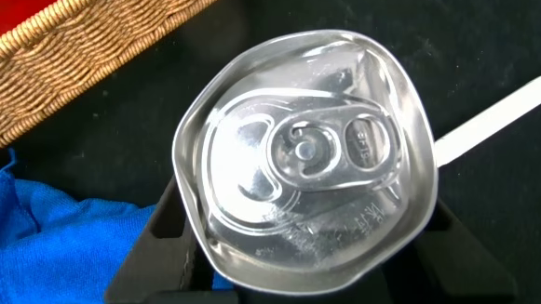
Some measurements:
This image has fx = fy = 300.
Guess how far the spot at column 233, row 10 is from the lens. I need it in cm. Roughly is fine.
23
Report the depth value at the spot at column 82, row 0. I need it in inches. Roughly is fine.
6
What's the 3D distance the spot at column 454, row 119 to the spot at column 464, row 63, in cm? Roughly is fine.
5
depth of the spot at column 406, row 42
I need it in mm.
228
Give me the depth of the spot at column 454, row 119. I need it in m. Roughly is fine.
0.22
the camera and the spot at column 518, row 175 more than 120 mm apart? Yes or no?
Yes.
